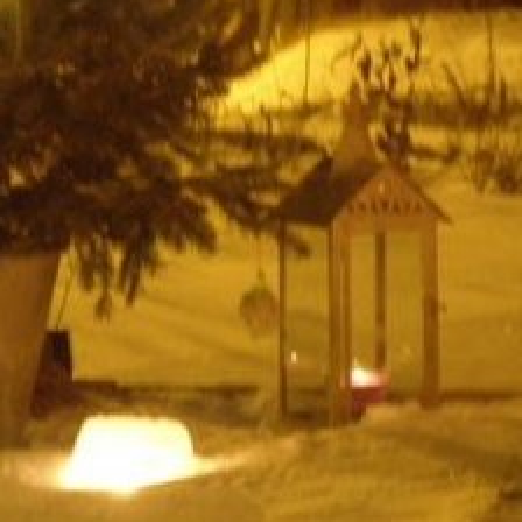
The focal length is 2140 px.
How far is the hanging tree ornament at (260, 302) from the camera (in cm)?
768.4
